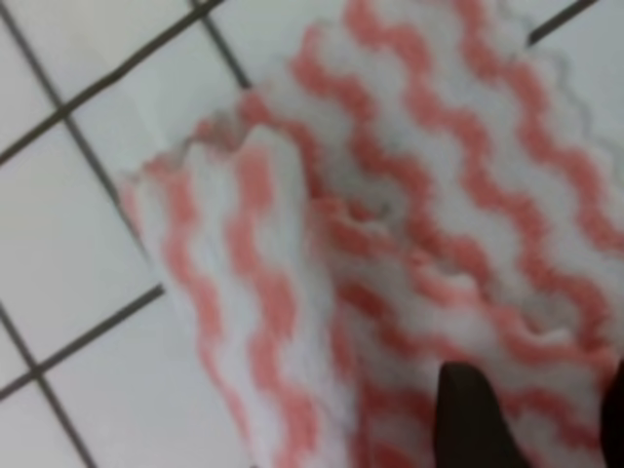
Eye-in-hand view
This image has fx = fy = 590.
[request] I'd like the distance from the camera to pixel (544,228). Measure in m.
[reply] 0.130 metres.
[request] Please tell me the depth of pixel (454,44) as seen from the camera. Measure in m.
[reply] 0.133 metres.
[request] How far from the camera would you say pixel (506,72) is (m)?
[reply] 0.133 metres.
[request] Compute the depth of pixel (526,273) in camera coordinates. Measure in m.
[reply] 0.129 metres.
